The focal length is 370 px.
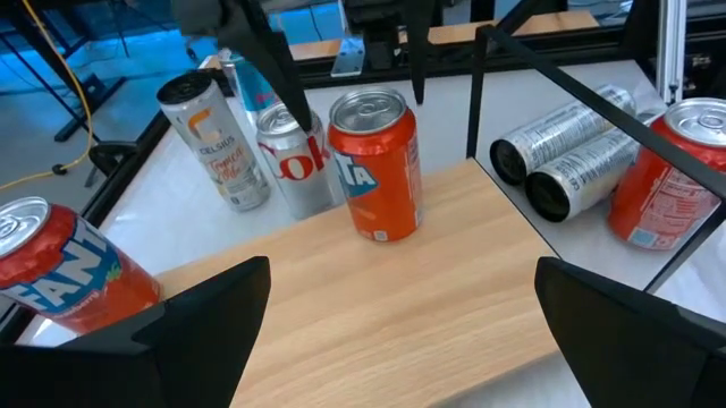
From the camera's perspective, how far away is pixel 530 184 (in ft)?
1.202

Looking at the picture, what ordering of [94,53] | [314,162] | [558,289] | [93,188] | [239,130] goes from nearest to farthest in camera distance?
[558,289] < [314,162] < [239,130] < [93,188] < [94,53]

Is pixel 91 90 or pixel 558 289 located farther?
pixel 91 90

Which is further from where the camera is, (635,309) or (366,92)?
(366,92)

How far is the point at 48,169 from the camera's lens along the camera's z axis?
2.251m

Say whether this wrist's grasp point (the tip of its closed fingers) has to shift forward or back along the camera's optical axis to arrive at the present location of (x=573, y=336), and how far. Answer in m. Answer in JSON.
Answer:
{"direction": "back", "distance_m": 0.021}

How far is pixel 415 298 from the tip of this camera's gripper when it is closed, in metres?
0.188

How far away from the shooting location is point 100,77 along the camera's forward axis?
10.103ft

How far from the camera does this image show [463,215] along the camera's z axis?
33.4cm

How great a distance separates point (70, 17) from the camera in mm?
3341

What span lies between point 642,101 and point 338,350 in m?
0.481

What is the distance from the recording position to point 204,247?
1.387ft

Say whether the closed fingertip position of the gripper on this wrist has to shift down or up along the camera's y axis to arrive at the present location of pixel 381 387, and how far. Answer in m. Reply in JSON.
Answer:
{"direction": "down", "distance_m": 0.103}

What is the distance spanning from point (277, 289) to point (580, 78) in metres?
0.492

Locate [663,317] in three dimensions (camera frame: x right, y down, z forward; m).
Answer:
(0.055, 0.020, 0.067)

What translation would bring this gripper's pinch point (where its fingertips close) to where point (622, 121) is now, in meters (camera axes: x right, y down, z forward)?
(0.124, -0.064, 0.082)

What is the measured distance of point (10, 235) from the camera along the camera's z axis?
23.0 centimetres

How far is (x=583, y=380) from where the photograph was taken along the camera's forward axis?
0.086m

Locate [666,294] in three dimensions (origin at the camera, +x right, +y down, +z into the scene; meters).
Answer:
(0.248, 0.071, 0.300)

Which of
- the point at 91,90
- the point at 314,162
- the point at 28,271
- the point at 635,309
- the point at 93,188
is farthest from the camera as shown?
the point at 91,90

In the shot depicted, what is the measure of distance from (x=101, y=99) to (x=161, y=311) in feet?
11.395

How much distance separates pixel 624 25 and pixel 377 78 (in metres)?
0.361

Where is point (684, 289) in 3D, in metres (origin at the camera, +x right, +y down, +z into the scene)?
(0.263, 0.068, 0.300)

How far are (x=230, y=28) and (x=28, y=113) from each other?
365.2 centimetres

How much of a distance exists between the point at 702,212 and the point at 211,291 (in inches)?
14.12

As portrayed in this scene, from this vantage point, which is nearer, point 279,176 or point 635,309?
point 635,309

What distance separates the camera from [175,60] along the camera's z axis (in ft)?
10.055
